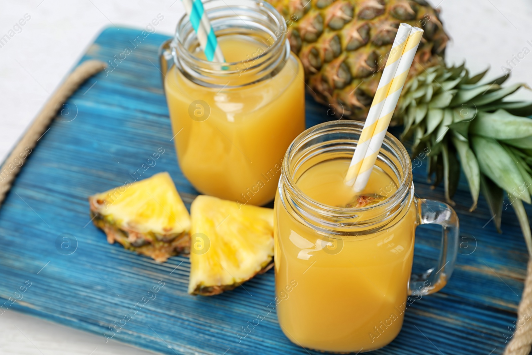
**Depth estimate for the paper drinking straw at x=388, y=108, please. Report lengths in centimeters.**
44.2

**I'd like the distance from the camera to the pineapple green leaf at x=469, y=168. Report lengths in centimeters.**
55.0

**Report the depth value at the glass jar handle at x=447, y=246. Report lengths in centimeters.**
50.2

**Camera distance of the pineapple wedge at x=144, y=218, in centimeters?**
57.1

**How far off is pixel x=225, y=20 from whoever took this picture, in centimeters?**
57.8

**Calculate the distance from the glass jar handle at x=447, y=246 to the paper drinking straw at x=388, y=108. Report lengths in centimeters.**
10.6

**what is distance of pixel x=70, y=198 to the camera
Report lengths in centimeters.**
61.3

